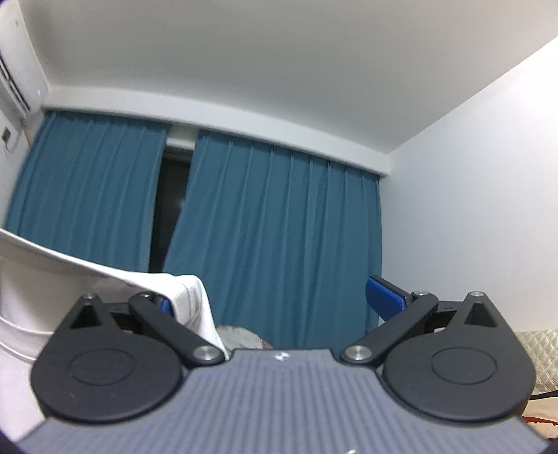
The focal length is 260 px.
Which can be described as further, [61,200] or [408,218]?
[408,218]

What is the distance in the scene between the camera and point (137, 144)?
5.306 feet

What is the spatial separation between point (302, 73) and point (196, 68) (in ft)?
2.20

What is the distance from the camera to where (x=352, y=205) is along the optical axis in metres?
2.20

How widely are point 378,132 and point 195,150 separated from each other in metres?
1.42

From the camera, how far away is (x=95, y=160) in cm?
148.1

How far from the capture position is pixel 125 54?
1188 millimetres

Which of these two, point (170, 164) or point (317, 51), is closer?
point (317, 51)

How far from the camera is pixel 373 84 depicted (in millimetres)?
1428

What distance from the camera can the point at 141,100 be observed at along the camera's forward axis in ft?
5.06

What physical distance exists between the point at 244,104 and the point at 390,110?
3.450 feet

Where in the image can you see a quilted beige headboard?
(537, 346)

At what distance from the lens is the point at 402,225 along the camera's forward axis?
2.04m

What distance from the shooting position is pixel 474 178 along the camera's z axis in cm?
132.4

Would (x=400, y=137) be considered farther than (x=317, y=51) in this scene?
Yes

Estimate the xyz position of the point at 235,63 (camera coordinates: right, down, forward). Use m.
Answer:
(-0.296, -0.939, 1.366)

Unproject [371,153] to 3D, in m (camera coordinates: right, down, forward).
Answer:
(0.762, -0.557, 2.126)

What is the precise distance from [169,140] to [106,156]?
506 mm
